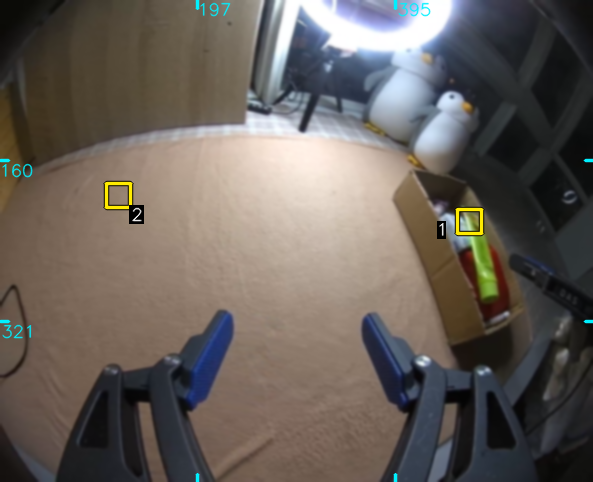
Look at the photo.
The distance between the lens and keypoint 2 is 24.6cm.
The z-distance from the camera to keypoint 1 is 27.2cm.
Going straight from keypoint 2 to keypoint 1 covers 51.9cm.
